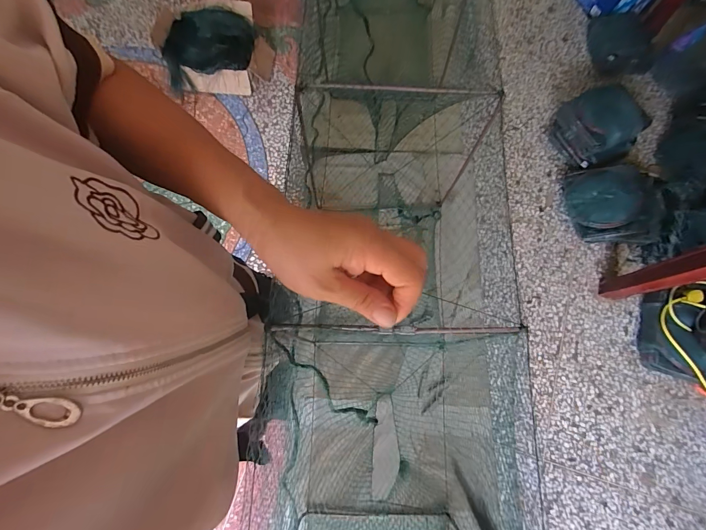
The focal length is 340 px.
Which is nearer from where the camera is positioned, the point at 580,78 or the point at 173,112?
the point at 173,112

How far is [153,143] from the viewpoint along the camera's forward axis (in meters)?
0.23

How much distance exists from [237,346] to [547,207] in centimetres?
135.0

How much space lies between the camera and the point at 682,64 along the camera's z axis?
1426 mm

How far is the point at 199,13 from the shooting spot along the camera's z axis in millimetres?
1308

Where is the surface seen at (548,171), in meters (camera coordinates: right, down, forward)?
(0.766, -0.366, 1.329)

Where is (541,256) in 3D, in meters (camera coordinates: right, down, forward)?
(0.694, -0.030, 1.243)

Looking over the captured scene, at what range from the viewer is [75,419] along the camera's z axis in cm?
14.9

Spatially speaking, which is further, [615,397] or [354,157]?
[615,397]

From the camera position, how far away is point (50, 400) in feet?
0.47

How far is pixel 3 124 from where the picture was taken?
172mm

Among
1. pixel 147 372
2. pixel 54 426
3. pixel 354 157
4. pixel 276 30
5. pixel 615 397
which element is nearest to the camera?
pixel 54 426

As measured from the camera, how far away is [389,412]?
0.49m

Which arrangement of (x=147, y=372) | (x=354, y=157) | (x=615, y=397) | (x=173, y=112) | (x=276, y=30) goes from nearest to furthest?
(x=147, y=372) → (x=173, y=112) → (x=354, y=157) → (x=615, y=397) → (x=276, y=30)

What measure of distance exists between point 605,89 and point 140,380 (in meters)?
1.80

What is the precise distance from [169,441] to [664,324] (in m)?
1.46

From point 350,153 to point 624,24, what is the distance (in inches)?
69.91

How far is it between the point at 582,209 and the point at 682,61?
88.2 cm

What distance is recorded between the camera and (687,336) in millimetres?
1070

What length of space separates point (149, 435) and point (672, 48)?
2.14 meters

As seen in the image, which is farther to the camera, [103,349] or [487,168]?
[487,168]

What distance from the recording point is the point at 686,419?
0.99 m

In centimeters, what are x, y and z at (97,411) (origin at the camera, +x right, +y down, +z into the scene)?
(-11.7, 6.7, 15.5)
